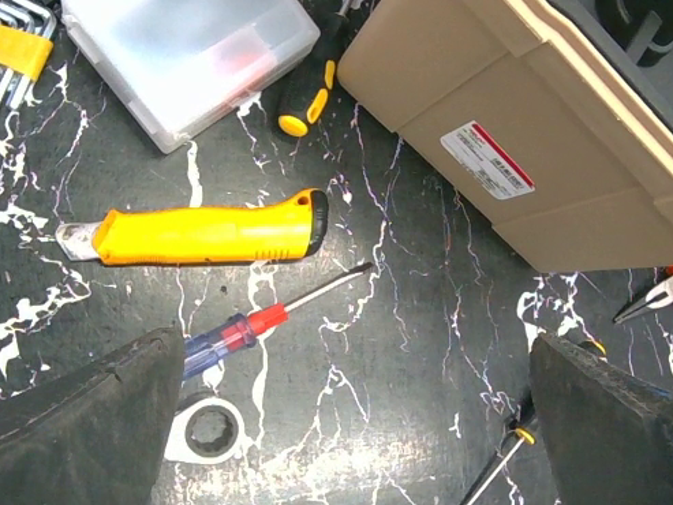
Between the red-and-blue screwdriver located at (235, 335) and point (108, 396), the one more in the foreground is point (108, 396).
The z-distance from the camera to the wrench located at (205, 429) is three hundred twenty-five millimetres.
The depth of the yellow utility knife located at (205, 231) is three hundred twenty-one millimetres.
